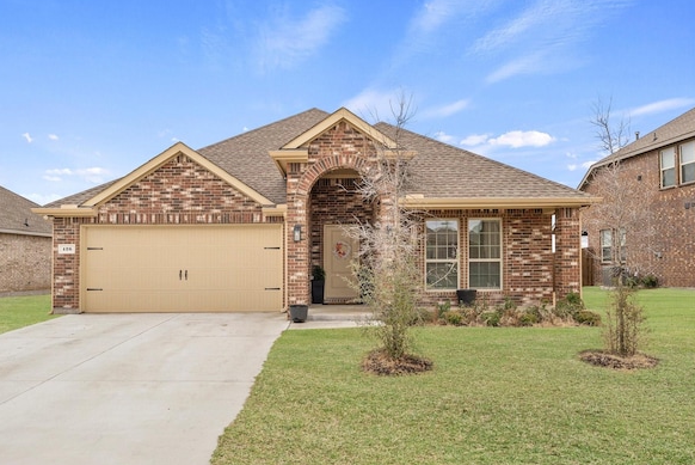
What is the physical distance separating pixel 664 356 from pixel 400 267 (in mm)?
4437

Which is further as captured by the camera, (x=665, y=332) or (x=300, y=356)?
(x=665, y=332)

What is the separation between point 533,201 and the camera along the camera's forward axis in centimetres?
1268

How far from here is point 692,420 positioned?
16.1 ft

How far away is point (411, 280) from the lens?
6.99 metres

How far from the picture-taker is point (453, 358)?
760cm

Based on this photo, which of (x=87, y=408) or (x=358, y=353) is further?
(x=358, y=353)

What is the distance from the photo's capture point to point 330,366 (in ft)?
23.6

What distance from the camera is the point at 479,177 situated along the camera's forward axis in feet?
45.6

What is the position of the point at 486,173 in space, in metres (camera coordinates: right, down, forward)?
(4.08, -1.72, 14.15)

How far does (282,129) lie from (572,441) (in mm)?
15889

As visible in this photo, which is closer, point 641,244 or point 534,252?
point 534,252

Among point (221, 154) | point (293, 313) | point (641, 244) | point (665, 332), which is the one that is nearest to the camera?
point (665, 332)

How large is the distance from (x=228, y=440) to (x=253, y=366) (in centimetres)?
289

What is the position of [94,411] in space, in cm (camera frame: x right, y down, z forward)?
(-294, 208, 554)

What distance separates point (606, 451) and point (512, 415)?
1002 millimetres

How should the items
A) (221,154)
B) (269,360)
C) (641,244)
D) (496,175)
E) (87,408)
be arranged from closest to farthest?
(87,408) → (269,360) → (496,175) → (221,154) → (641,244)

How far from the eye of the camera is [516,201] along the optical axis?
12.7 m

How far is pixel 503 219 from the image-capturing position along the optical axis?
1343cm

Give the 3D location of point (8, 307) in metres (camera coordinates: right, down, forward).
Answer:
(-10.95, 2.43, 15.41)

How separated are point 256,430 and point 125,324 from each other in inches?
310

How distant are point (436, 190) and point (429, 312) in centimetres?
366

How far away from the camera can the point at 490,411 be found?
5186mm
